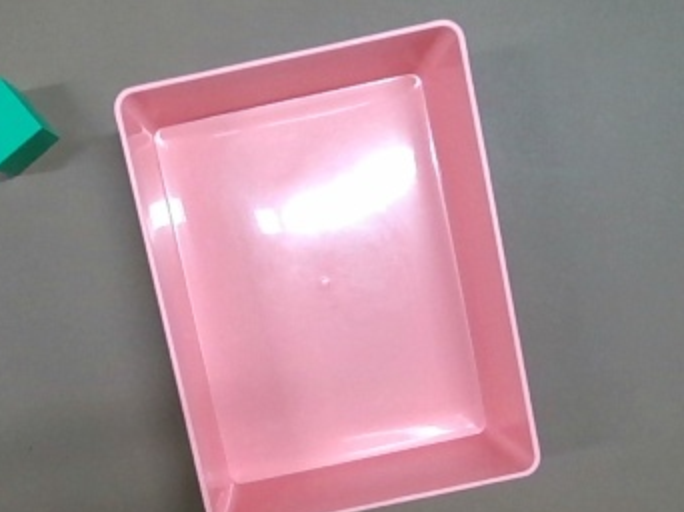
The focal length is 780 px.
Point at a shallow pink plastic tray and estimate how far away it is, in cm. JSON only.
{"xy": [311, 185], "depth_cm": 62.0}
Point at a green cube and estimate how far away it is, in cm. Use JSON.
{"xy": [1, 125], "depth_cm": 57.0}
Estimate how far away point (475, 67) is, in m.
0.61
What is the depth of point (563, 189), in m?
0.62
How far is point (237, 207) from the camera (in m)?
0.62
